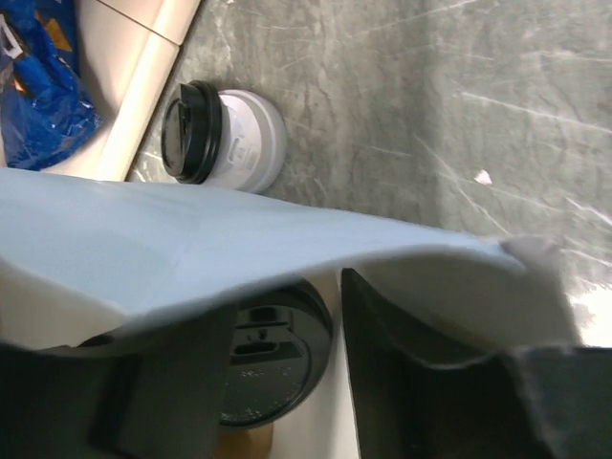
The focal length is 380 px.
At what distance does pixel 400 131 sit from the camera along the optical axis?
0.869 ft

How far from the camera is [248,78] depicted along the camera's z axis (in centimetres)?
32.2

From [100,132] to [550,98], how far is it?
371 millimetres

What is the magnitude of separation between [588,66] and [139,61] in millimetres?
346

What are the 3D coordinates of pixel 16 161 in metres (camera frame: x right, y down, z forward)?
(-0.308, -0.076, 0.395)

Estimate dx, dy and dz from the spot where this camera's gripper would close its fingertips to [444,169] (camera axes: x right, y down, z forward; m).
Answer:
(0.100, -0.060, 0.103)

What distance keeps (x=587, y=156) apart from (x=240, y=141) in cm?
23.0

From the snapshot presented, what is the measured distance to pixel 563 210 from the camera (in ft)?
0.730

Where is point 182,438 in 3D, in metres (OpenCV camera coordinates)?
(-0.028, 0.048, 0.086)

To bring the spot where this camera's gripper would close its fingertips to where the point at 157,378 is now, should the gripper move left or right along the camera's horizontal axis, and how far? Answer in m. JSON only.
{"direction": "left", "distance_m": 0.022}

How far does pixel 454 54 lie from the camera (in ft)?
0.812

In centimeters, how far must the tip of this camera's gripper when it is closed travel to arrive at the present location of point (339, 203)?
14.7

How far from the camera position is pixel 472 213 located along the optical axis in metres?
0.245

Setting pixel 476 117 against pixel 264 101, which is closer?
pixel 476 117

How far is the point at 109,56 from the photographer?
35.9 centimetres

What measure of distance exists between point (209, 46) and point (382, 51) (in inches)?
6.47

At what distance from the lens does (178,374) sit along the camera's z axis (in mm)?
82

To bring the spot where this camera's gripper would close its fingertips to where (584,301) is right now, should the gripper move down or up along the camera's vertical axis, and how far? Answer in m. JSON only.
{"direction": "down", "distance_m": 0.024}

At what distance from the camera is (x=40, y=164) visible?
38.1cm

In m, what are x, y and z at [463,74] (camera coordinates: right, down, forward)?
(0.105, -0.104, 0.245)

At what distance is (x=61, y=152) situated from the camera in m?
0.360

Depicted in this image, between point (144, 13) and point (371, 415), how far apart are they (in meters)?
0.383

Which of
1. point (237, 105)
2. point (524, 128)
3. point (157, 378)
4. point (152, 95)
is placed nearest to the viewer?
point (157, 378)

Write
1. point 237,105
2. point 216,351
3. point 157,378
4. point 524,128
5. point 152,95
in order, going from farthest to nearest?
1. point 152,95
2. point 237,105
3. point 524,128
4. point 216,351
5. point 157,378

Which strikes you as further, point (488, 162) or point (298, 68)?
point (298, 68)

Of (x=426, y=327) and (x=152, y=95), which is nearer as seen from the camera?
(x=426, y=327)

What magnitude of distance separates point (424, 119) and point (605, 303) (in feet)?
0.515
